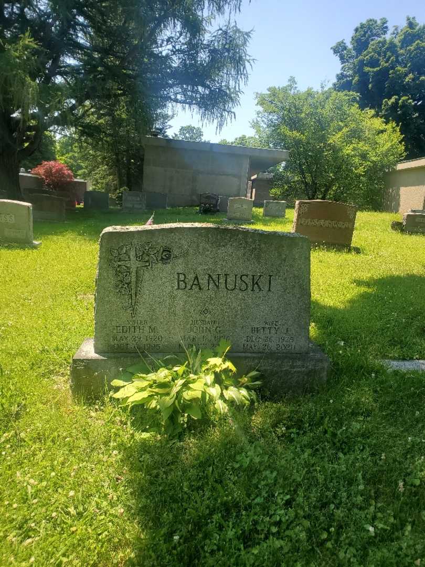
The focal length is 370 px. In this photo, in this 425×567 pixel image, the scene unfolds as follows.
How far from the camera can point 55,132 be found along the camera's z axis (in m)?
16.0

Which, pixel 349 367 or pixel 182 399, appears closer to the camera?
pixel 182 399

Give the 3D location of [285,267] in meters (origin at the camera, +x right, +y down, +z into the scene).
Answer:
(0.63, -0.14, 3.15)

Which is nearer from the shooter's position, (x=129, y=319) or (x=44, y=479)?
(x=44, y=479)

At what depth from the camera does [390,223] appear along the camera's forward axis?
16.0 m

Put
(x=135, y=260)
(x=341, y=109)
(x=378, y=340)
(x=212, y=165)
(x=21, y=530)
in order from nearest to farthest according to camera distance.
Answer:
(x=21, y=530), (x=135, y=260), (x=378, y=340), (x=212, y=165), (x=341, y=109)

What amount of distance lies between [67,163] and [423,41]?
148 feet

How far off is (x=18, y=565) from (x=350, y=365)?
2.97m

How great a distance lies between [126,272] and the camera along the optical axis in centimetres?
303

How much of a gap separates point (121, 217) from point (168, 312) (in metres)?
14.9

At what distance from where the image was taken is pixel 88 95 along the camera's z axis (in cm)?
1566

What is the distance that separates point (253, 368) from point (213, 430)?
2.50ft

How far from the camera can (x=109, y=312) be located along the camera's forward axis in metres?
3.07

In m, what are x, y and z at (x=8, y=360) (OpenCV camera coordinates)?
(-1.96, 0.74, 3.52)

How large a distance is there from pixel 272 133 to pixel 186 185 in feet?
37.8

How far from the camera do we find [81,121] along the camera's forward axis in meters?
19.1

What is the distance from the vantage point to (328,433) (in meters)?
2.60

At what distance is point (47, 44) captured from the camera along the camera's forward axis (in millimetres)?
14766

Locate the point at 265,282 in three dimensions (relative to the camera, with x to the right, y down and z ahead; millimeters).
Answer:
(454, -11, 3160)

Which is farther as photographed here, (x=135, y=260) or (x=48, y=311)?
(x=48, y=311)

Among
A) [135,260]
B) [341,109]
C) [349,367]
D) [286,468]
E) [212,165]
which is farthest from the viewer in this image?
[341,109]

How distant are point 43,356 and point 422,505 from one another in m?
3.30

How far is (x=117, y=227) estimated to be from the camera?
3.05 meters
